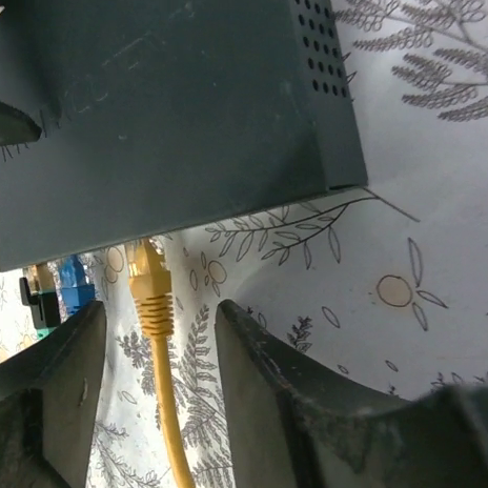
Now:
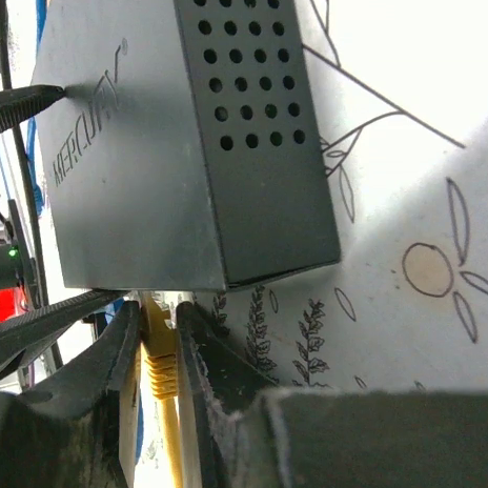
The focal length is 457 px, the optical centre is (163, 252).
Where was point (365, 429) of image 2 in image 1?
on the gripper
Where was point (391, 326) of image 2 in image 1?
[368, 328]
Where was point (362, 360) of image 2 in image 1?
[344, 353]
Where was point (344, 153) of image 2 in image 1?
[332, 218]
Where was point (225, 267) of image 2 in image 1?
moved
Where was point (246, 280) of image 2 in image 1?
moved
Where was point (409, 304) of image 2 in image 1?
[381, 313]
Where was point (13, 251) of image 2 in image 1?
out of view
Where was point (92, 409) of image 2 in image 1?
on the gripper
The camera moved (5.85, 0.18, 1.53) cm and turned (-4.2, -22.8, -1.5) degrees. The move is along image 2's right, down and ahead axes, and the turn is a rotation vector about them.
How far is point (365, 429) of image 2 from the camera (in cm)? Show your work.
Match in image 1: it moves with the camera, so can't triangulate
Depth: about 3.2 cm
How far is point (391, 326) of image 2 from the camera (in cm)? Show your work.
Match in image 1: (368, 328)
Lens distortion: small
Without the rotation = (368, 328) rotated by (4.2, 22.8, 1.5) degrees = (645, 323)
Shift in x = 645 - 391 = 254 px
Pixels from centre = 645 - 163 = 482 px
Depth = (focal length * move right - pixels from centre * move ahead) / shift = (457 * 5.85 - 482 * 1.53) / 254 = (2673.45 - 737.46) / 254 = 1935.99 / 254 = 7.6 cm
